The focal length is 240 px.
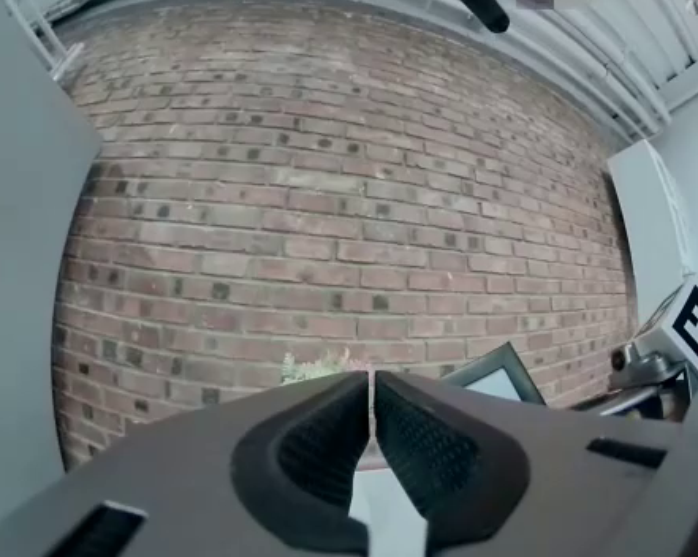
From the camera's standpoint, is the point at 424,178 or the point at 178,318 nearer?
the point at 178,318

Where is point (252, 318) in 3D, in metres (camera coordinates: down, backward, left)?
(0.093, -0.529, 0.218)

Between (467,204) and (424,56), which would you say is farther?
(424,56)

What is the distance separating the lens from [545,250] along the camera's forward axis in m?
0.702

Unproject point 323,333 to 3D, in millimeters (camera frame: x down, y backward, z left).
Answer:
(126, -549, 59)

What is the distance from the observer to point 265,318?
53.3cm

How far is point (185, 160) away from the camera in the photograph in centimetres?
54.7

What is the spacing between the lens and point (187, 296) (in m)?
0.511

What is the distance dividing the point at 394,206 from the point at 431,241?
0.459ft

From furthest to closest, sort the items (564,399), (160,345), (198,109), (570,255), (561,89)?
1. (561,89)
2. (570,255)
3. (564,399)
4. (198,109)
5. (160,345)

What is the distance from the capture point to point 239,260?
1.774ft

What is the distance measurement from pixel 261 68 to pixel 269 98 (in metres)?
0.164

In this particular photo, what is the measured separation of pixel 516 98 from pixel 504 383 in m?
1.370

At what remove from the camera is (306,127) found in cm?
61.2

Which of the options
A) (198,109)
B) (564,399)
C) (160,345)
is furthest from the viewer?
(564,399)

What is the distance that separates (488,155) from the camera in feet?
2.345

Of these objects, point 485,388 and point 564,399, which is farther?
point 564,399

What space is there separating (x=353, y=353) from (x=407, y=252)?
29.0cm

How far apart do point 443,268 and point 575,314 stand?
0.639 metres

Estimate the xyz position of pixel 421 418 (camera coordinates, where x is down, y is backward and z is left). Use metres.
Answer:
(0.046, -0.070, -0.023)

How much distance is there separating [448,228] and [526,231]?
338 mm

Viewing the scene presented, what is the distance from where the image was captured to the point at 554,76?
954 millimetres

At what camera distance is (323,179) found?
599 mm
